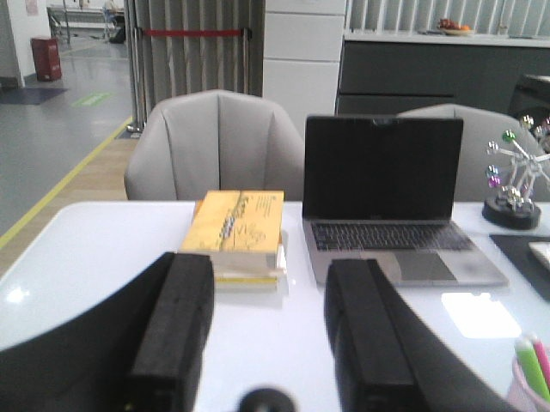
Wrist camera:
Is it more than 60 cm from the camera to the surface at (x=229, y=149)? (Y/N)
Y
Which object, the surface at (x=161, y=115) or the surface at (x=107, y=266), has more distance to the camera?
the surface at (x=161, y=115)
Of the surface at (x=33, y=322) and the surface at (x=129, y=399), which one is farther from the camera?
the surface at (x=33, y=322)
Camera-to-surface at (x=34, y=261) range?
~68.4 cm
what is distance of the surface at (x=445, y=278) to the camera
~66.5 cm
